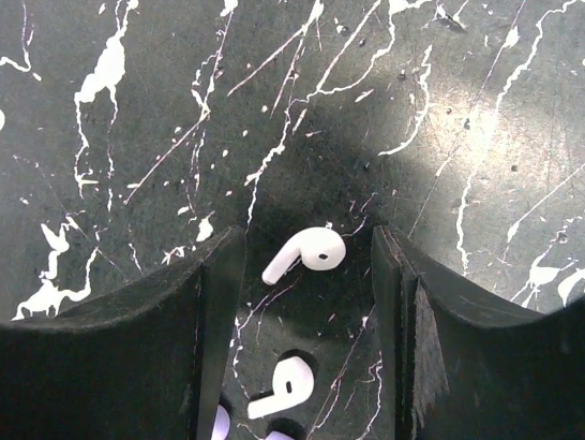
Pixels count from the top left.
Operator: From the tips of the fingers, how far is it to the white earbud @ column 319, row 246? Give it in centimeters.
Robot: 0.6 centimeters.
